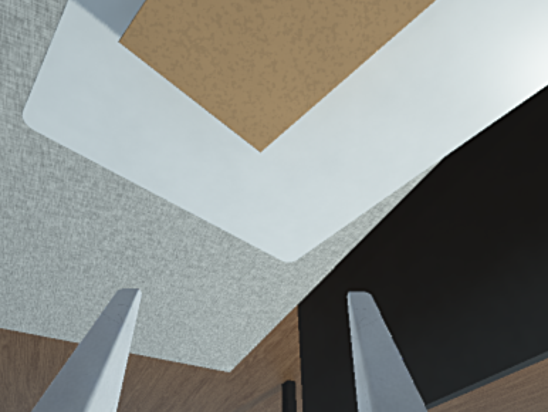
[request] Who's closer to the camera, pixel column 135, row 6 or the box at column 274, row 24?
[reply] The box at column 274, row 24
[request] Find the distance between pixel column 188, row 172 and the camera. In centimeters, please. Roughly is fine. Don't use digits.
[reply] Fifty-two centimetres
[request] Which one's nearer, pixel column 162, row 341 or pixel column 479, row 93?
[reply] Pixel column 479, row 93
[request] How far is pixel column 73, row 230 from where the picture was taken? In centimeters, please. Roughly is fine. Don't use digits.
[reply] Sixty centimetres
